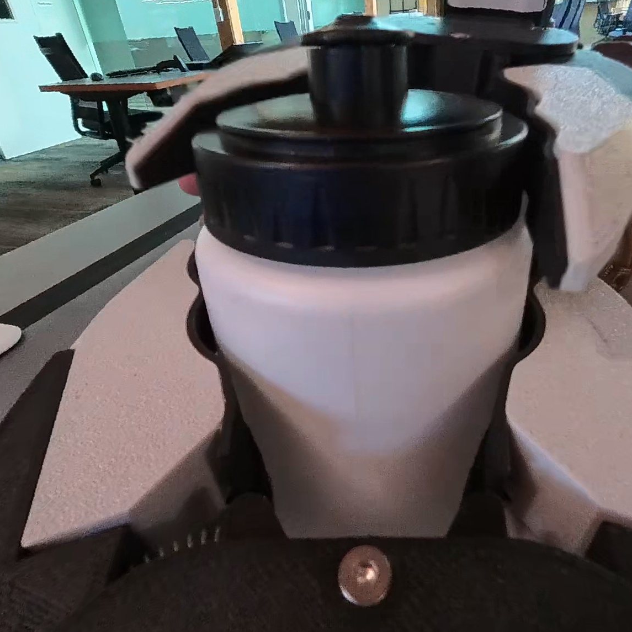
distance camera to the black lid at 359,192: 6.2 centimetres
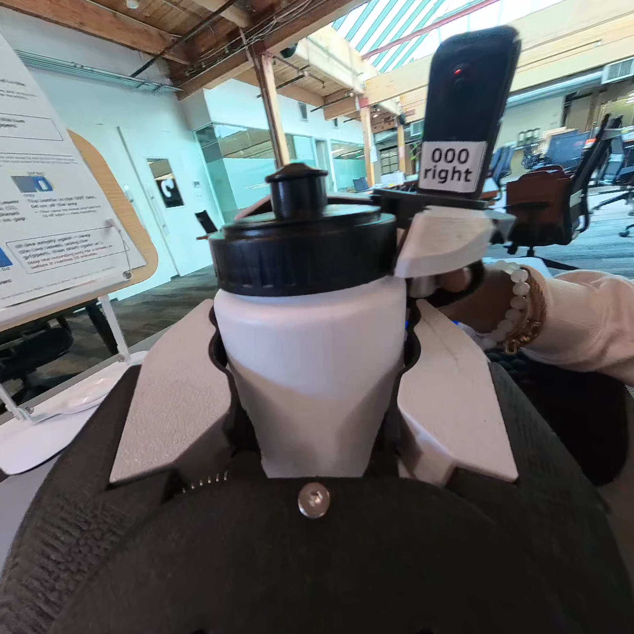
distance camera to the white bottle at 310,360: 7.7 centimetres
